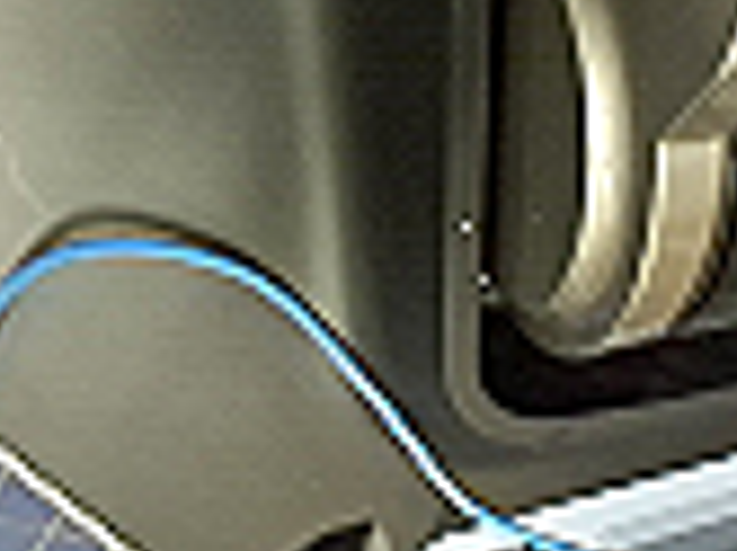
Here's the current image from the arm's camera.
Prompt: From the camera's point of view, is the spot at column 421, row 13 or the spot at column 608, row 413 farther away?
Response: the spot at column 608, row 413

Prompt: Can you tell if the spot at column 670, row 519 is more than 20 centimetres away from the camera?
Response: yep

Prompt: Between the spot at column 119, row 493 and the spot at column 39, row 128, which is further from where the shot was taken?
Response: the spot at column 119, row 493

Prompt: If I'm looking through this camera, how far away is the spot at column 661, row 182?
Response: 15.4 centimetres

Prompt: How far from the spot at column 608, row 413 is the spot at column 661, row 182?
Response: 12.5 centimetres

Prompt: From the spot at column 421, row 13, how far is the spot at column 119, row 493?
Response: 16.6 centimetres

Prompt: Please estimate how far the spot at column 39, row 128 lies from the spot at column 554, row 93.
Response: 13.0 centimetres

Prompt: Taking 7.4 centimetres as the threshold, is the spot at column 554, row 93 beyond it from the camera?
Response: yep

